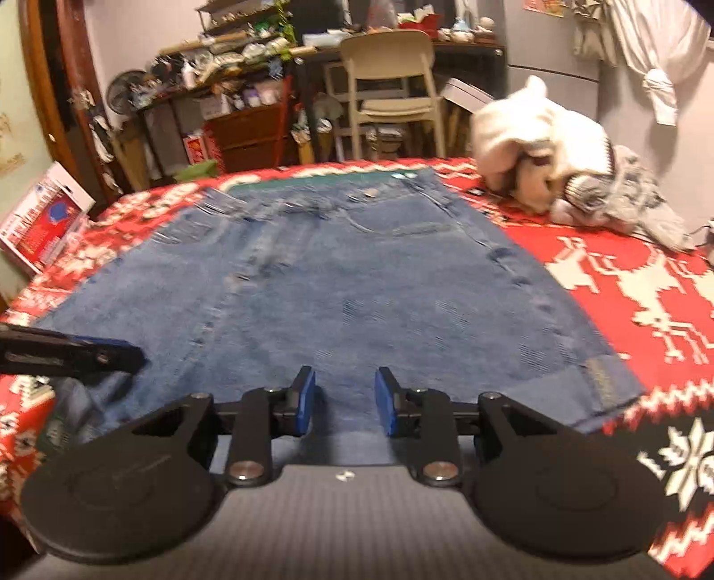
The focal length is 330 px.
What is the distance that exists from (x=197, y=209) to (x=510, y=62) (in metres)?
1.49

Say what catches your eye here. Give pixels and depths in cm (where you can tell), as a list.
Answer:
- shorts (357, 290): 23.7 cm
- red-and-white box (40, 223)

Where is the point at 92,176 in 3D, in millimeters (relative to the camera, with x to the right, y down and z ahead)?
(-1540, -718, 1515)

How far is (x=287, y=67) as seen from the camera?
1.40 metres

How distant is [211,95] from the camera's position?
1.58 metres

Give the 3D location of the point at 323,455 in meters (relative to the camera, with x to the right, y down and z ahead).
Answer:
(-0.009, 0.079, 0.147)

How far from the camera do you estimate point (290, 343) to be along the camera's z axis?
20.6cm

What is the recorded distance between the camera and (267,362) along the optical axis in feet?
0.65

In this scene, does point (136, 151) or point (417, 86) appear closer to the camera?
point (417, 86)

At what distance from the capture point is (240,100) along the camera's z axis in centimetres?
162.2

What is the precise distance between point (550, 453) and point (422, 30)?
1693mm

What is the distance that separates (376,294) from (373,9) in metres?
1.68

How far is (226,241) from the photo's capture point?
1.059ft

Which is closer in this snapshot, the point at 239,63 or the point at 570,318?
the point at 570,318

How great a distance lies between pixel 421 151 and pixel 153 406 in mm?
1670

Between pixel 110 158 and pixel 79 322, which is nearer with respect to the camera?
pixel 79 322

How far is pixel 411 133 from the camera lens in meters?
1.53

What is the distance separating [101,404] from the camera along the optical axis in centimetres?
18.3
